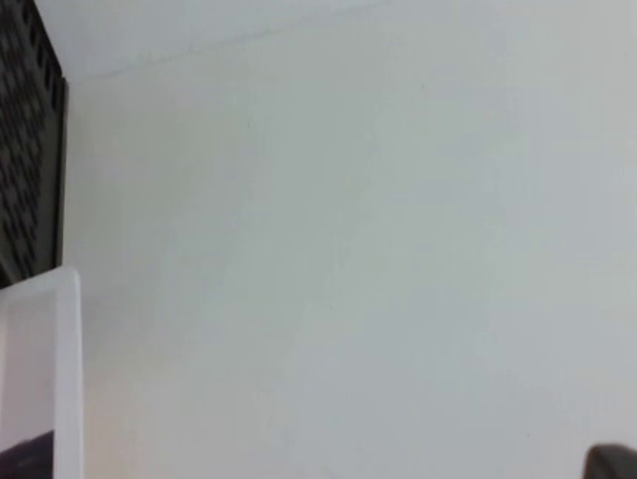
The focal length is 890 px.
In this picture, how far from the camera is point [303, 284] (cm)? Point [303, 284] appears at a camera distance of 38.5 centimetres.
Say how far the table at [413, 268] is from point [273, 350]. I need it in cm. Straight-line distance, the table at [413, 268] to point [273, 350]: 7.0 centimetres.
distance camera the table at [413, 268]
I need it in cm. The z-distance from the camera to the table at [413, 268] is 38.0 centimetres.
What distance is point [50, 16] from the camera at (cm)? Point [50, 16] appears at a camera distance of 54.4 centimetres.
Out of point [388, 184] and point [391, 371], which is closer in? In the comparison between point [388, 184] and point [391, 371], the closer to the camera is point [391, 371].
